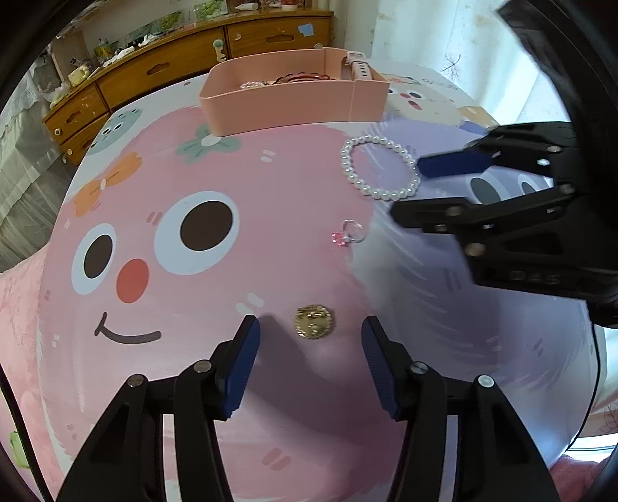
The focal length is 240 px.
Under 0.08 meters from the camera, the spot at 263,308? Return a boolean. False
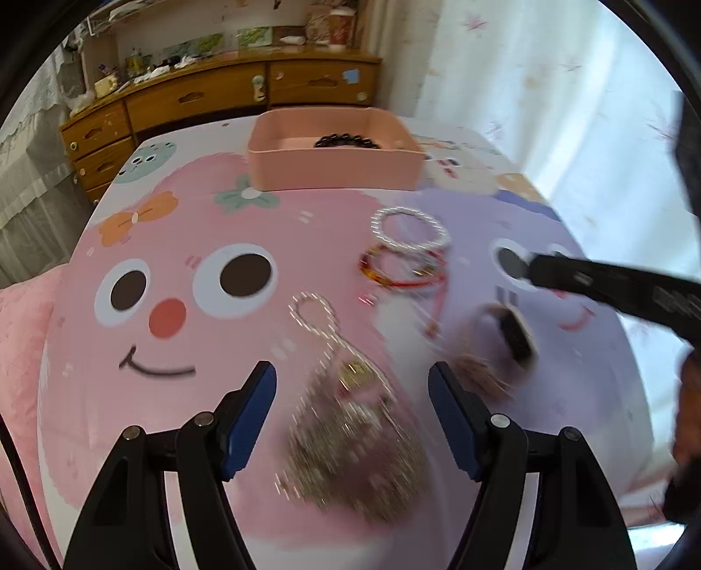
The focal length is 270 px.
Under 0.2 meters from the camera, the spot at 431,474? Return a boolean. True
